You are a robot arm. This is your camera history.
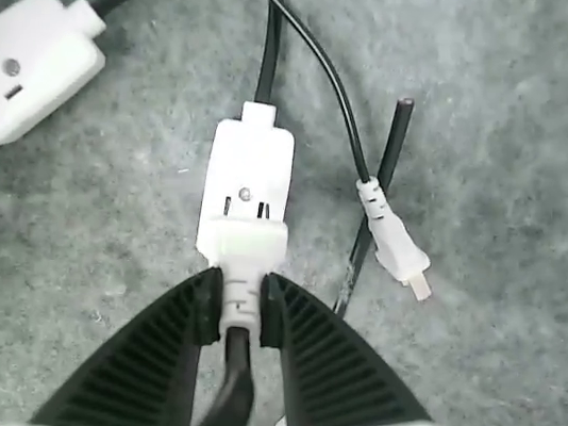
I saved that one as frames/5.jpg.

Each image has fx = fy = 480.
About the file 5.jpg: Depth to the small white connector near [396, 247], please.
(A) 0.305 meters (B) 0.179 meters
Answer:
B
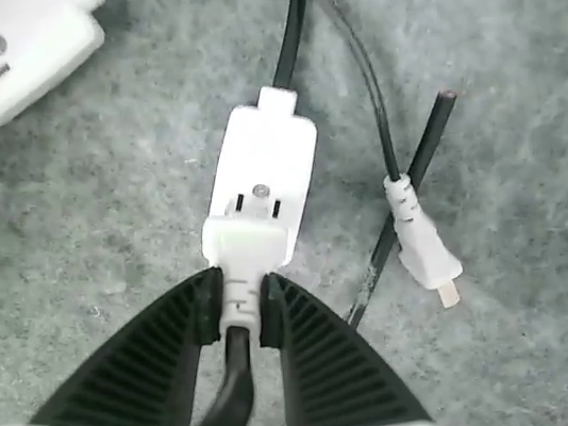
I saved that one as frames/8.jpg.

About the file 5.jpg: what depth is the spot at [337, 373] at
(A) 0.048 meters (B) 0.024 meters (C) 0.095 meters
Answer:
C
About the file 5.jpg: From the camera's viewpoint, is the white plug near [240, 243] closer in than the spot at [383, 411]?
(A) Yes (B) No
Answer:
B
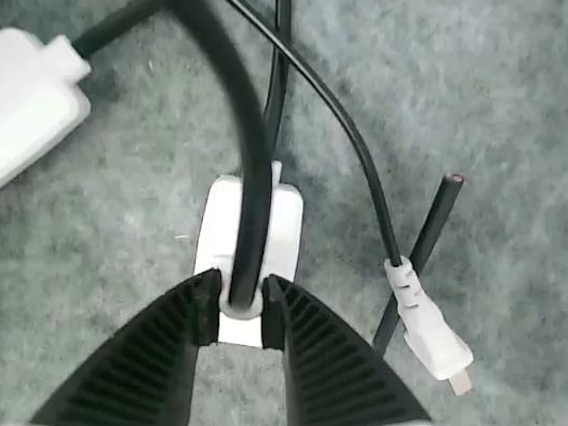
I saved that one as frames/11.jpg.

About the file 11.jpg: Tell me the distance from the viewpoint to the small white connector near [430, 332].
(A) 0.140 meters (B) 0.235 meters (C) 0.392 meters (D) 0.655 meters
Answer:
A
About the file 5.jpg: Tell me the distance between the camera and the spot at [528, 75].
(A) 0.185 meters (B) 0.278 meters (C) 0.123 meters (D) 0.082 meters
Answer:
A
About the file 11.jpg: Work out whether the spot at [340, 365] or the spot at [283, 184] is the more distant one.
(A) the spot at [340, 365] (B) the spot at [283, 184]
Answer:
B
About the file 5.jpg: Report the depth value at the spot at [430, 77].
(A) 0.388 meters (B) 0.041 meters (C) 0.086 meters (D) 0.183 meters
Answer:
D
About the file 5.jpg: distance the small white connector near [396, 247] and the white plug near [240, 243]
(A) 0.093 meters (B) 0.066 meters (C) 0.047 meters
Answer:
B
